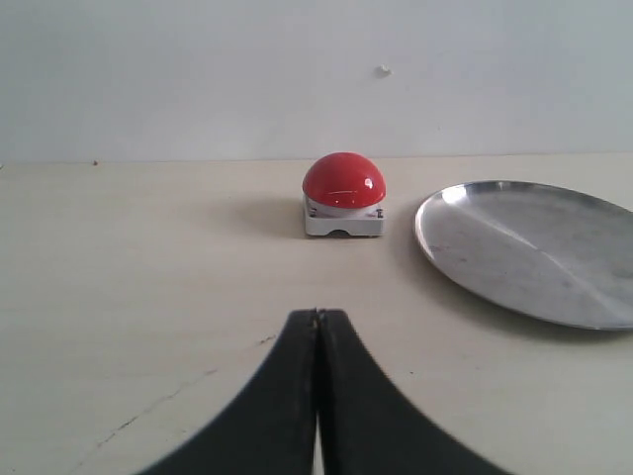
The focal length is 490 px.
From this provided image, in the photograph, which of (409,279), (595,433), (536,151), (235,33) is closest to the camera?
(595,433)

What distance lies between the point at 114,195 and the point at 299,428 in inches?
25.05

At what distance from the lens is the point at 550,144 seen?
30.35 inches

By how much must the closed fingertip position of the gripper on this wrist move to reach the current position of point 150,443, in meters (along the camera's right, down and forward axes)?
(-0.110, 0.118, 0.204)

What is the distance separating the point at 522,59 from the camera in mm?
697

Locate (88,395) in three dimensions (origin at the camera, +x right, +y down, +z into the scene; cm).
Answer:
(-16.5, 13.1, 36.0)

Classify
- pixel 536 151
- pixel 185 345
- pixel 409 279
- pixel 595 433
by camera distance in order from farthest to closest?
1. pixel 536 151
2. pixel 409 279
3. pixel 185 345
4. pixel 595 433

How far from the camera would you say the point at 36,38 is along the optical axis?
0.63 meters

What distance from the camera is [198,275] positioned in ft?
1.59

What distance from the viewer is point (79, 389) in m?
0.36

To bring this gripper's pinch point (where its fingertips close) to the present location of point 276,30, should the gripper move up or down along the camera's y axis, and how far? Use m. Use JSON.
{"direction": "up", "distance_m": 0.279}

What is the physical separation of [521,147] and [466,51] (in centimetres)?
18.7

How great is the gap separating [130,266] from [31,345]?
0.12 meters

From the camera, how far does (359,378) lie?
84mm

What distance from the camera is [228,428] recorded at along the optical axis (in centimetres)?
6.9

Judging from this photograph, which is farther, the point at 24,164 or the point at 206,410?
the point at 24,164

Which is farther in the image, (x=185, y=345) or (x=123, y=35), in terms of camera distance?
(x=123, y=35)

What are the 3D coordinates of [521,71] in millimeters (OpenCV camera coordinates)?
(298, -207, 707)

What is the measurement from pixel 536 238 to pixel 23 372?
0.50m

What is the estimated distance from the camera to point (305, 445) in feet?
0.21

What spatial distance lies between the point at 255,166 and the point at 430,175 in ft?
0.83

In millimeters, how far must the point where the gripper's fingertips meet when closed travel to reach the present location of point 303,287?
346

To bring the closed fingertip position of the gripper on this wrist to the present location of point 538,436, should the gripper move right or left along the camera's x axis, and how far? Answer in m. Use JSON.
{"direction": "right", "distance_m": 0.144}

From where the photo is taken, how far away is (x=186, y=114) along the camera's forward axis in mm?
703

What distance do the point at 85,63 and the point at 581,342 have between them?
0.66 metres

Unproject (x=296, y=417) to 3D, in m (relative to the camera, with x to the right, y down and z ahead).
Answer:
(-0.003, 0.030, 0.072)

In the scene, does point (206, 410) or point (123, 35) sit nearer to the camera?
point (206, 410)
